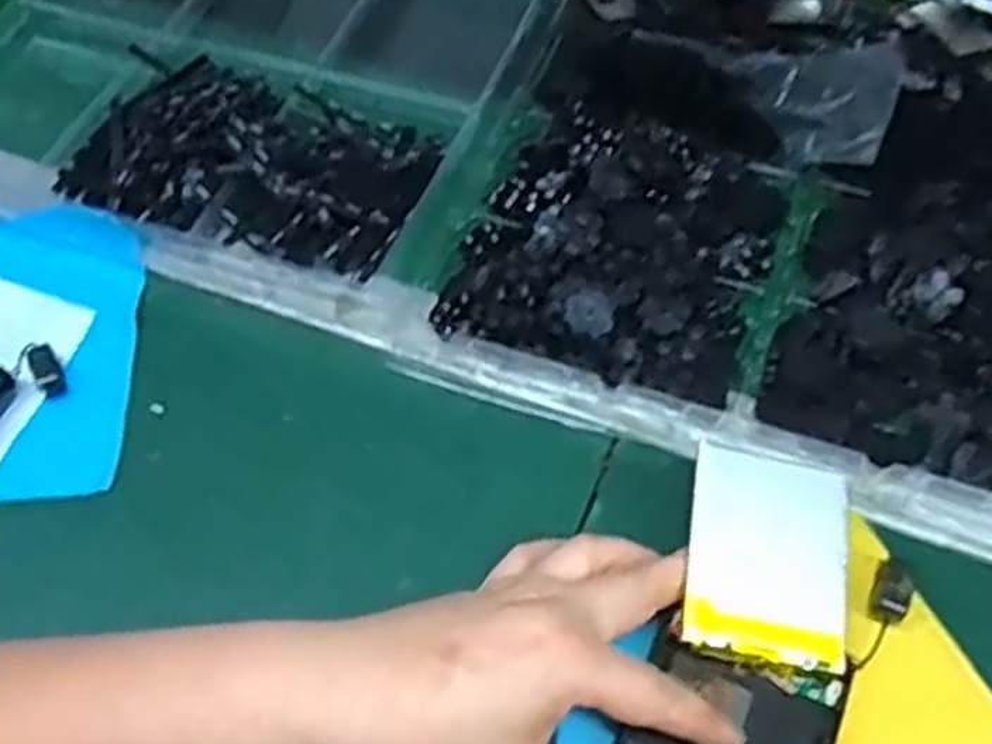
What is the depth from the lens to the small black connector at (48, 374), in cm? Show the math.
Edges: (34, 344), (58, 397)
Actual size across the view ≈ 2.7 cm
Size in the image = sqrt((58 - 34)^2 + (397 - 344)^2) = 58 px
Focal length ≈ 1010 px
Distance = focal length * actual size / size in the image = 1010 * 2.7 / 58 = 47.0 cm
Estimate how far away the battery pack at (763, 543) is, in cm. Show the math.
Edges: (760, 453), (760, 663)
Actual size across the view ≈ 8.1 cm
Size in the image = 663 - 453 = 210 px
Distance = focal length * actual size / size in the image = 1010 * 8.1 / 210 = 39.0 cm
